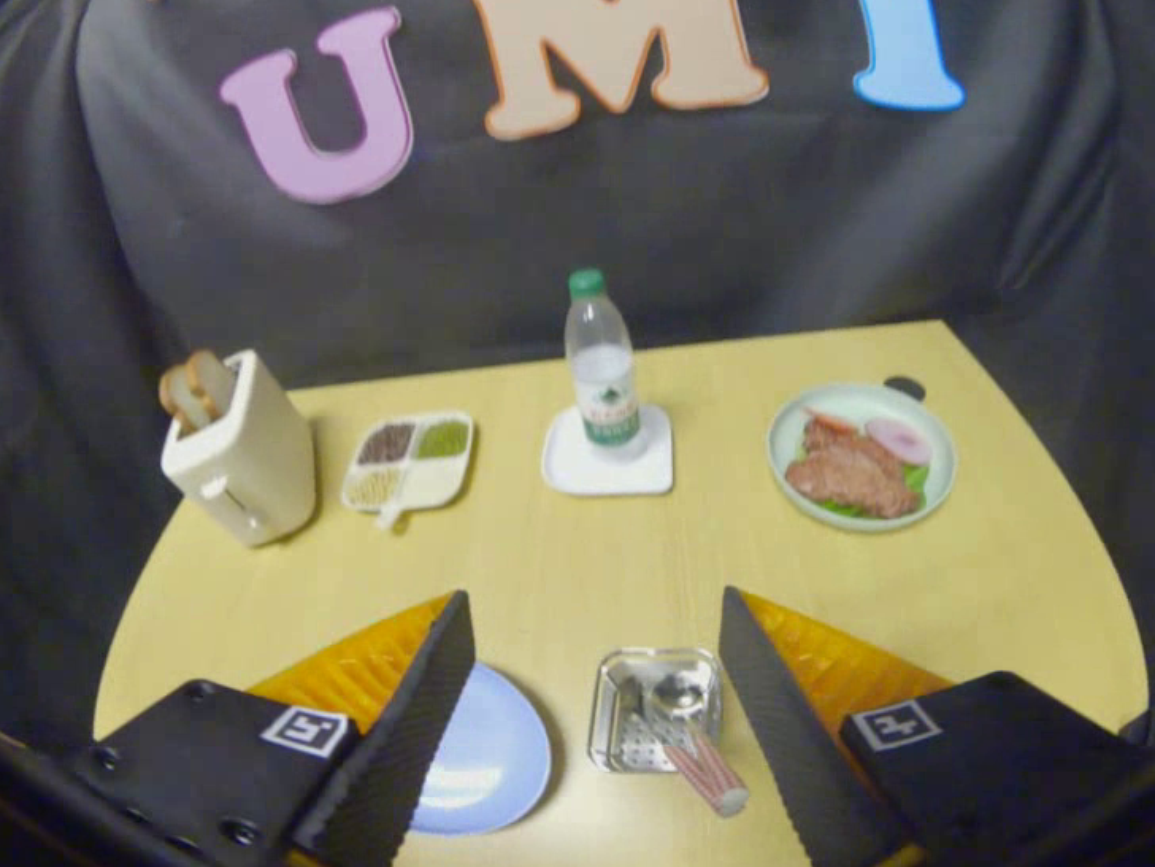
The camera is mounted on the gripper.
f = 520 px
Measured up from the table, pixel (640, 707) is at 1.0 inches.
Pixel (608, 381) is 5.1 inches above the table.
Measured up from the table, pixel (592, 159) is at 11.9 inches.
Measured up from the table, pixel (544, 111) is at 15.2 inches.
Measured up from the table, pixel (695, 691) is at 1.1 inches.
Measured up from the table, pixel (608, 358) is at 6.1 inches.
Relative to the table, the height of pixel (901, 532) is 0.0 inches.
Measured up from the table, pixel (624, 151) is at 12.1 inches.
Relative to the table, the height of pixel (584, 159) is 11.9 inches.
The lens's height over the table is 16.8 inches.
